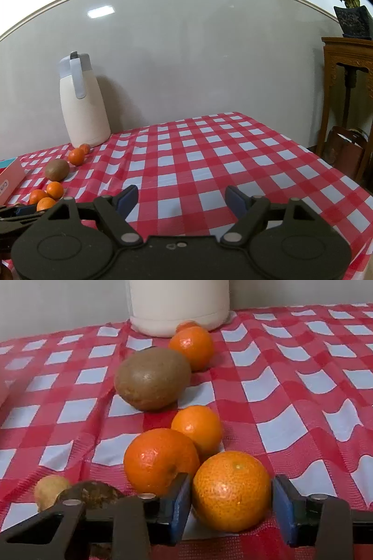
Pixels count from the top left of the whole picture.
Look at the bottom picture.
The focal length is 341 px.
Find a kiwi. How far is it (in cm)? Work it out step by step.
Pixel: (154, 379)
Opposite edges: (116, 391), (190, 367)
Size in pixels = √((190 - 116)² + (391 - 367)²) = 78 px
Actual size ≈ 6.0 cm
Distance from the camera = focal length × actual size / size in pixels = 341 × 6.0 / 78 = 26.2 cm
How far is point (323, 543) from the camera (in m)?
0.08
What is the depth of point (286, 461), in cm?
20.2
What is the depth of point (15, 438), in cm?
23.1
